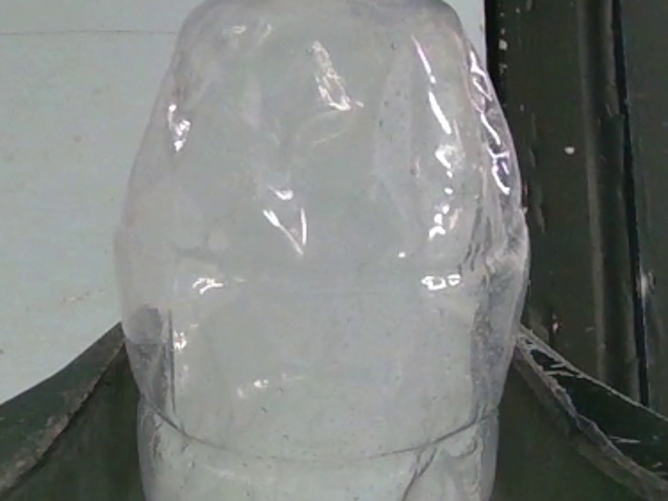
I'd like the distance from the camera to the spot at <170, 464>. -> 10.7 centimetres.
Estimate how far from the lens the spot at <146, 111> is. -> 35.8 centimetres.
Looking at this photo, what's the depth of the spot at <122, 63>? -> 36.2 centimetres.
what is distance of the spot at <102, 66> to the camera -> 36.2 centimetres.
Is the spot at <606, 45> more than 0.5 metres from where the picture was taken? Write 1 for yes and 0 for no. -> 0
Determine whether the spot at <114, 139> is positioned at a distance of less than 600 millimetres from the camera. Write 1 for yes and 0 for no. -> 1
